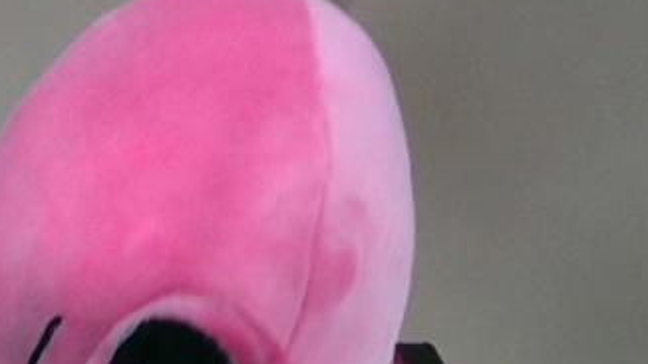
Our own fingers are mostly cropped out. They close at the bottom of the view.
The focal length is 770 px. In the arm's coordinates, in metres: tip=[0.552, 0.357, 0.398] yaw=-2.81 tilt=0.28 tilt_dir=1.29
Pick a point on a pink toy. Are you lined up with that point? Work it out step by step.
Pink toy: at (179, 271)
Going straight down, the gripper lands at: (166, 356)
Gap right in the picture: about -0.001 m
Gap up in the picture: about 0.006 m
Picture right, in the arm's axes = (cos(yaw), sin(yaw)) = (cos(-2.81), sin(-2.81)) = (-0.946, -0.326)
Picture up, in the arm's axes = (-sin(yaw), cos(yaw)) = (0.326, -0.946)
Move = gap right * picture right + gap up * picture up = -0.001 * (-0.946, -0.326) + 0.006 * (0.326, -0.946) = (0.003, -0.005) m
New position = tip + move = (0.552, 0.357) + (0.003, -0.005) = (0.555, 0.352) m
Length of the move = sqrt(0.003^2 + (-0.005)^2) = 0.006 m
Lined up (within 0.02 m)? 0.006 < 0.02, so yes
